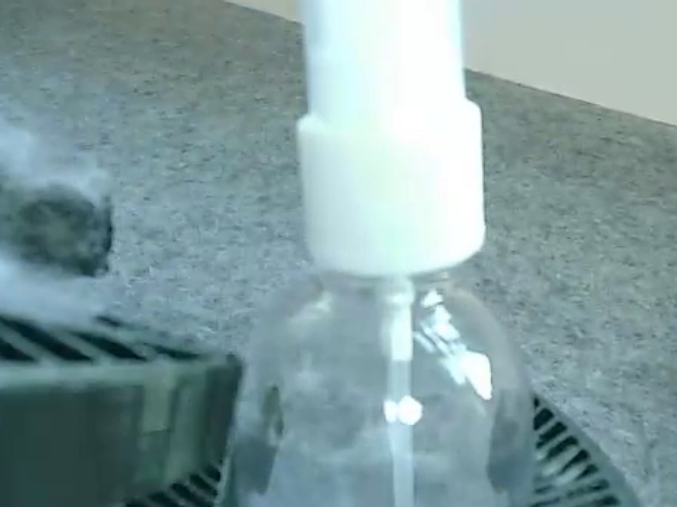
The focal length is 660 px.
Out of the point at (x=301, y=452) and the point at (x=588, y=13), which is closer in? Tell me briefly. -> The nearer one is the point at (x=301, y=452).
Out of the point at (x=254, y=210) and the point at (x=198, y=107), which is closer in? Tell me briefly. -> The nearer one is the point at (x=254, y=210).
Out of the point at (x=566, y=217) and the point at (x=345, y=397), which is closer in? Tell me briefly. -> The nearer one is the point at (x=345, y=397).
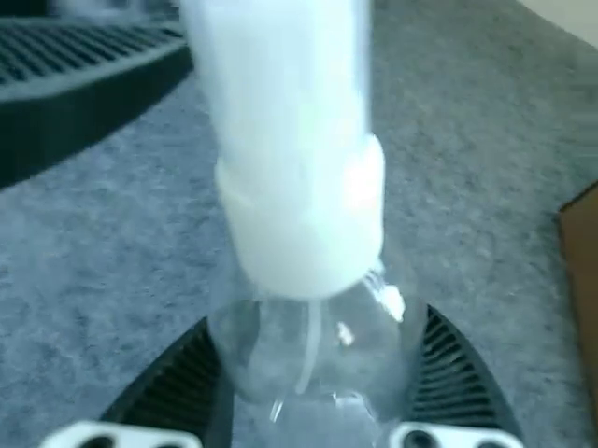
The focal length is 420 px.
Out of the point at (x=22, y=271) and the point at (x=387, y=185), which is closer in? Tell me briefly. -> The nearer one is the point at (x=22, y=271).
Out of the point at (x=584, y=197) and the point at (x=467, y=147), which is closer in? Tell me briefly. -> The nearer one is the point at (x=584, y=197).
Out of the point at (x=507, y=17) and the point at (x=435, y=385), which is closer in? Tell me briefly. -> The nearer one is the point at (x=435, y=385).
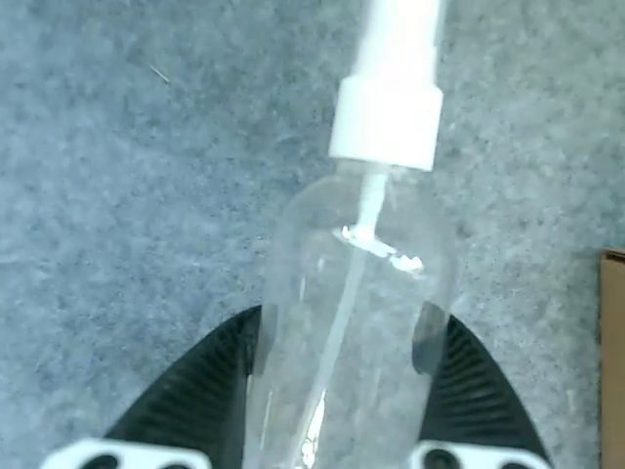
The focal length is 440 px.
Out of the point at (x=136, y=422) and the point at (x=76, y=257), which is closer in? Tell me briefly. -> The nearer one is the point at (x=136, y=422).
